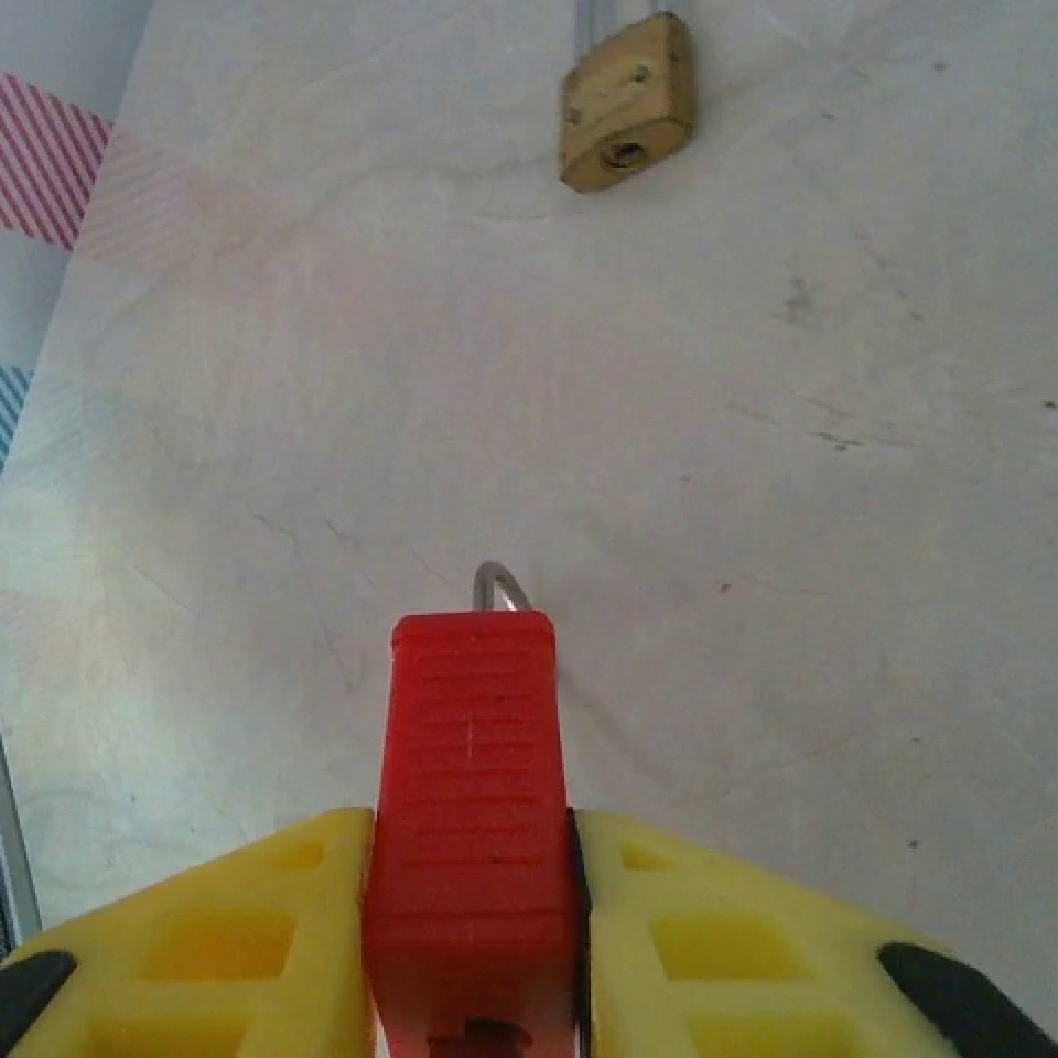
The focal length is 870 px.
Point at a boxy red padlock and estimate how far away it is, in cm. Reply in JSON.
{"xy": [470, 772], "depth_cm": 9.1}
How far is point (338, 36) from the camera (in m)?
0.309
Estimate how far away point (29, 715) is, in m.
0.442
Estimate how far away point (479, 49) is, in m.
0.242
